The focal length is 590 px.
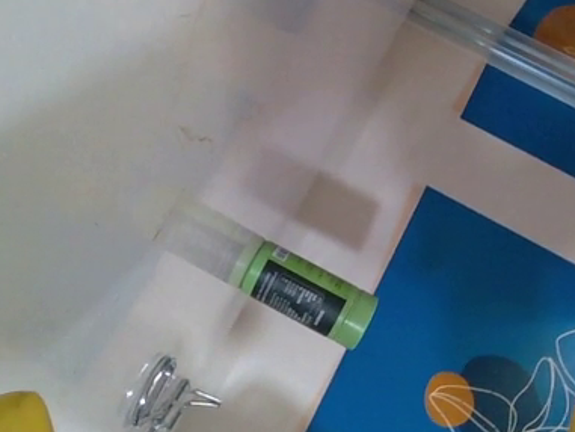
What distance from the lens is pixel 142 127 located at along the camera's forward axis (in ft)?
0.445

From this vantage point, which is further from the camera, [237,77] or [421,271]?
[421,271]

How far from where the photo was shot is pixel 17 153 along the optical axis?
94mm

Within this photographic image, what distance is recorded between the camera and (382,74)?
2.640 ft

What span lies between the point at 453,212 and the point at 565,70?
262 millimetres

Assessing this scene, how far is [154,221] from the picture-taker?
182 mm

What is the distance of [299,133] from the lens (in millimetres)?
380

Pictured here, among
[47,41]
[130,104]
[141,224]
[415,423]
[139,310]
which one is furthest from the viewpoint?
[415,423]

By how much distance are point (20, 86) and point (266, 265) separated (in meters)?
0.409

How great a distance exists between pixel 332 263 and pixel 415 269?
0.342 feet

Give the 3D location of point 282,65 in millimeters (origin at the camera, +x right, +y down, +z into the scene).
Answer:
(-2, -61, 239)

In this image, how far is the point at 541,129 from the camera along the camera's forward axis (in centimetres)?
80.2

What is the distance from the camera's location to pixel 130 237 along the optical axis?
0.168 m

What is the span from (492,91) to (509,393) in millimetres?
399

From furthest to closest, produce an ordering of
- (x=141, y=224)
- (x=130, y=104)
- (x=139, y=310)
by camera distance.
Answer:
(x=139, y=310), (x=141, y=224), (x=130, y=104)

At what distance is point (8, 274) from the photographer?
0.365 ft

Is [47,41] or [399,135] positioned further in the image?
[399,135]

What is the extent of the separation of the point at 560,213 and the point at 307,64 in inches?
23.82

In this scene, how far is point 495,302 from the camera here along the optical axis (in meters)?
0.732

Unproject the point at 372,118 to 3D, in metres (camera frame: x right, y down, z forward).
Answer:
(0.113, -0.130, 0.787)

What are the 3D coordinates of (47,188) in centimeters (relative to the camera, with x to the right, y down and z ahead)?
(-4.4, -0.5, 10.9)

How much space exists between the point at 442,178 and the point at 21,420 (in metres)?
0.732

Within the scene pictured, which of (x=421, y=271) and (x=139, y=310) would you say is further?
(x=421, y=271)
